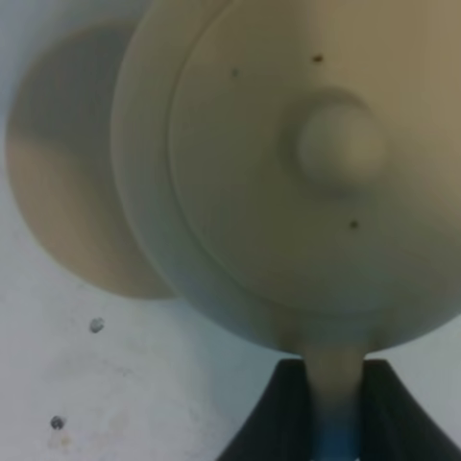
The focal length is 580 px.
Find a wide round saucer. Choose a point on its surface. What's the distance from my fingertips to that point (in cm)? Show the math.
Where the fingertips would meet: at (328, 376), depth ~ 12.4 cm
Wide round saucer: at (67, 192), depth ~ 24.3 cm
Forward = object depth - fingertip depth = 24.3 - 12.4 = 11.9 cm
Right of the fingertips ~ -10.5 cm
Down from the fingertips ~ -4.8 cm
Total distance = sqrt(forward**2 + right**2 + down**2) = sqrt(11.9**2 + (-10.5)**2 + (-4.8)**2) = 16.6 cm
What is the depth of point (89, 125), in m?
0.23
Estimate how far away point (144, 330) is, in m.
0.26
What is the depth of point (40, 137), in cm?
23.9
